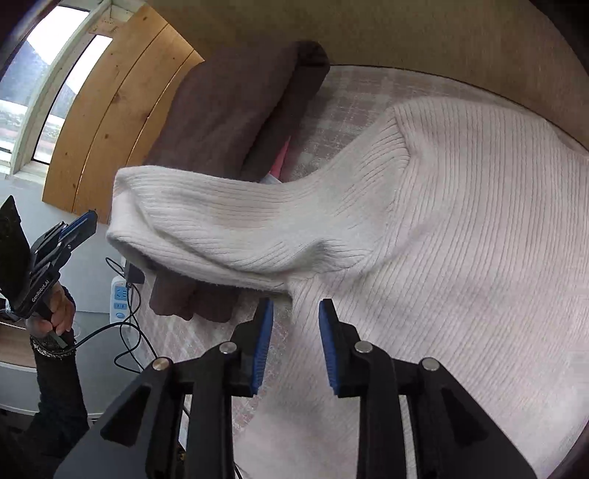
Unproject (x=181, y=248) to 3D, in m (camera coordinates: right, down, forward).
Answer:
(-0.083, 0.004, 0.150)

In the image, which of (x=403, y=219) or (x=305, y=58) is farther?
(x=305, y=58)

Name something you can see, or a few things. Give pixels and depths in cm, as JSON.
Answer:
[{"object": "counter", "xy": [349, 96], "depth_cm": 18.1}, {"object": "cream sweater", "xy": [460, 221], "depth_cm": 11.6}]

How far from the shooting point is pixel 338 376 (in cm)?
6.6

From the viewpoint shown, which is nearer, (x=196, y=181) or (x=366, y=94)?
(x=196, y=181)

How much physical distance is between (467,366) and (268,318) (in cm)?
12.8

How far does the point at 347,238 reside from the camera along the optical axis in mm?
148

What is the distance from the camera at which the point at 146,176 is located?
0.146m

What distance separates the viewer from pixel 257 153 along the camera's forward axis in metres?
0.181

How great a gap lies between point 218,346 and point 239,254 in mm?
80

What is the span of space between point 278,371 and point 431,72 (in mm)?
295

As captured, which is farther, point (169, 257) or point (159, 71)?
point (159, 71)

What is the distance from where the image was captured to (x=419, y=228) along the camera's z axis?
0.131 meters

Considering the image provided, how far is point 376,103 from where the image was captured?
165 millimetres

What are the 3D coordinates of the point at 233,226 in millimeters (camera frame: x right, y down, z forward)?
(-45, -12, 160)

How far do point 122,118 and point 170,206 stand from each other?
0.344 m

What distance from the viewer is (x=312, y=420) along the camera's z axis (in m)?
0.145

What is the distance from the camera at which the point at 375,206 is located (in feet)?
0.490
